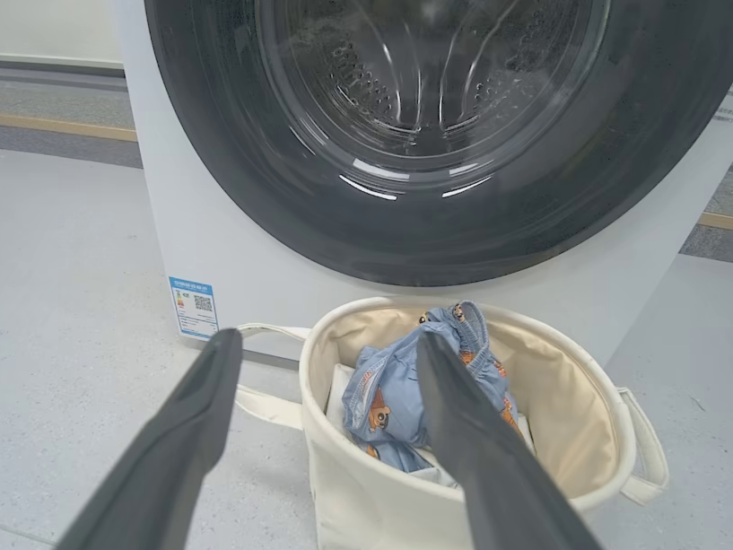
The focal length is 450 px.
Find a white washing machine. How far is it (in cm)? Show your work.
Location: (455, 140)
Edges: (145, 172), (724, 172)
Span in the image = 724 - 145 = 579 px
True span ≈ 60.1 cm
Distance = focal length * true span / span in the image = 450 * 60.1 / 579 = 46.7 cm
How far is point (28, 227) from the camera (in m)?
1.02
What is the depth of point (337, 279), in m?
0.58
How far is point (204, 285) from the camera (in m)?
0.64
